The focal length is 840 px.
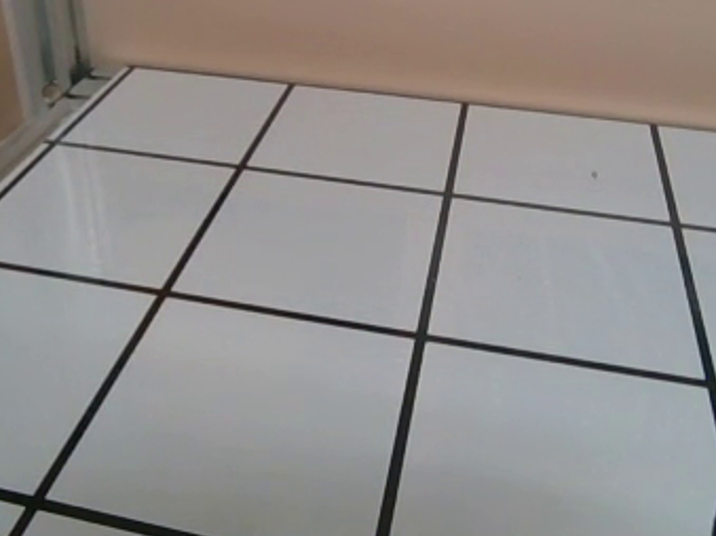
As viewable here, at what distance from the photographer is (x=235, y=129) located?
0.433 m

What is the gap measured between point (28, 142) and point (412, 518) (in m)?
0.286

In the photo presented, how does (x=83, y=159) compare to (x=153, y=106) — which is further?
(x=153, y=106)

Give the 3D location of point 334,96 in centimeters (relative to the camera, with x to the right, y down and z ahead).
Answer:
(-1.3, -9.7, 46.7)

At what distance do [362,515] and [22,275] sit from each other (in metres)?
0.171

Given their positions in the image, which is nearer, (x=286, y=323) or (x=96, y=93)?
(x=286, y=323)

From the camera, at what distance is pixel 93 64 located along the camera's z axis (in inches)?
21.03

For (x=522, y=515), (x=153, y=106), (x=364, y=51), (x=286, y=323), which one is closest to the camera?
(x=522, y=515)

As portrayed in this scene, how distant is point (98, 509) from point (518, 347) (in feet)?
0.503

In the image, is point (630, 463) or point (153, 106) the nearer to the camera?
point (630, 463)

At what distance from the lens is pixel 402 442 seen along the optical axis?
0.269 m

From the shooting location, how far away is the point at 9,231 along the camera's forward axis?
350 mm

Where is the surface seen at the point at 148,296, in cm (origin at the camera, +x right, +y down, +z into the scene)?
(-8.1, 1.1, 32.0)

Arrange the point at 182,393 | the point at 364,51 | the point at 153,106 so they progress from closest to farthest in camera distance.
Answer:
the point at 182,393 → the point at 153,106 → the point at 364,51

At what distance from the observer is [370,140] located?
427 mm

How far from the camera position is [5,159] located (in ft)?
1.319

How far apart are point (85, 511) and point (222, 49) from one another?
34.3cm

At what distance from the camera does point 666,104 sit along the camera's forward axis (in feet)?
1.585

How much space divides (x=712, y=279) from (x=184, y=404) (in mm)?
214

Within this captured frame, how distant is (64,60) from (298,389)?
33.5 cm

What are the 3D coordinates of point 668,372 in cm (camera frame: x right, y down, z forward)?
(10.7, 3.6, 30.0)

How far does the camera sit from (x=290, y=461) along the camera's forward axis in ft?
0.853

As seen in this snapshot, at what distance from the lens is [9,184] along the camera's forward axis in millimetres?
380
